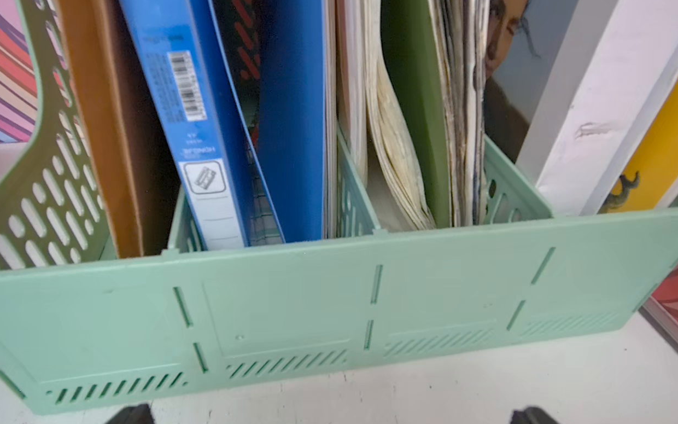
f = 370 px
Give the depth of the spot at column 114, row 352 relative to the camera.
About 6.5 inches from the camera.

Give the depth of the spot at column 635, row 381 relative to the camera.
About 8.3 inches from the camera.

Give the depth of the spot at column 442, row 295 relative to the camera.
About 7.0 inches from the camera.

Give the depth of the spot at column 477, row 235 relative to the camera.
About 6.1 inches from the camera.

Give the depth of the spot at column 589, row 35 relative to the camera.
About 5.9 inches from the camera.

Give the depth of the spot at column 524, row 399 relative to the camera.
About 7.8 inches from the camera.

